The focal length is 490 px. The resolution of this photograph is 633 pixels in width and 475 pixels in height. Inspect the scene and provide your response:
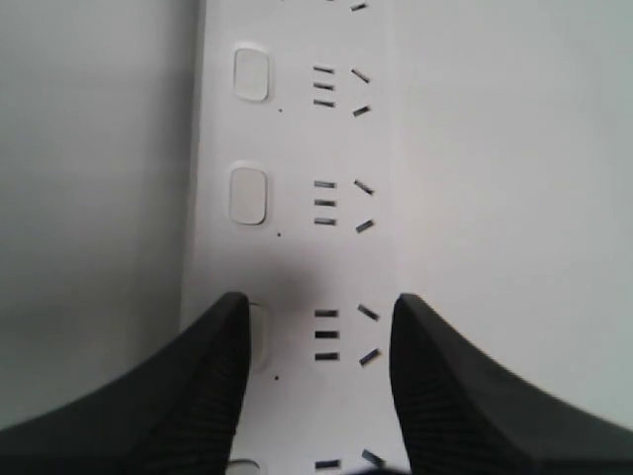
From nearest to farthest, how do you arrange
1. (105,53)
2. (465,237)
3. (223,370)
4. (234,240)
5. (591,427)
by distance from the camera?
(591,427) → (223,370) → (234,240) → (105,53) → (465,237)

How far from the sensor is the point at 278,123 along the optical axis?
0.531 ft

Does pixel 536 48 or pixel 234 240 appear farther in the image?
pixel 536 48

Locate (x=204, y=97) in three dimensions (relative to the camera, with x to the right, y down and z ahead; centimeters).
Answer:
(-3.5, -3.8, 15.6)

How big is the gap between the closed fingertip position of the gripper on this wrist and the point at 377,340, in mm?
44

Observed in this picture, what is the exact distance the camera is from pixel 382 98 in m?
0.18

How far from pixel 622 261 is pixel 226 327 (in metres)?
0.23

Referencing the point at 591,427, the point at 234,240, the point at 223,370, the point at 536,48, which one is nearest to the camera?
the point at 591,427

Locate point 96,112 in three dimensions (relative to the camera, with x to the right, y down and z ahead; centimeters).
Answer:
(-7.6, -3.7, 17.2)

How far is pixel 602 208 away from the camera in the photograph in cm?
25.1

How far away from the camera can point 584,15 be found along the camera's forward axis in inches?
11.02

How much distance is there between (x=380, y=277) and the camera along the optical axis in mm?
164

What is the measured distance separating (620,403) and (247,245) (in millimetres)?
195

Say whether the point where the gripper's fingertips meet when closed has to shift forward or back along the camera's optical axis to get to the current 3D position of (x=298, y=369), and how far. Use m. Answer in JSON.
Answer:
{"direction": "forward", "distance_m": 0.027}

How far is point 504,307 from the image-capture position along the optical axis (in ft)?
0.71

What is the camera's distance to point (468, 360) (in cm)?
8.5

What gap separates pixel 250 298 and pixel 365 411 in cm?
5.1

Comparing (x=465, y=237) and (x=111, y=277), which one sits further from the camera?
(x=465, y=237)

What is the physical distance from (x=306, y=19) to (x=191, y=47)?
0.05 meters

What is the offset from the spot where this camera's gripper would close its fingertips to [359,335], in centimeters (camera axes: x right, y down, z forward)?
(1.3, 0.4, 3.7)

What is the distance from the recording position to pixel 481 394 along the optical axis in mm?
73

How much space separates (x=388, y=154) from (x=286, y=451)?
10.2cm

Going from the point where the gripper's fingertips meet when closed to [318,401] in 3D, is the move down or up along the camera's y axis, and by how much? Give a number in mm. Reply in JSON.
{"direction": "down", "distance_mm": 22}

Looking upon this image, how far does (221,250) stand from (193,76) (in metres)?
0.08

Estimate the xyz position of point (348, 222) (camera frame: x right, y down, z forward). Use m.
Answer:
(0.011, 0.002, 0.164)

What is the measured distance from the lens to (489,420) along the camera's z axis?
0.06 m

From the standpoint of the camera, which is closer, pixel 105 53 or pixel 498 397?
pixel 498 397
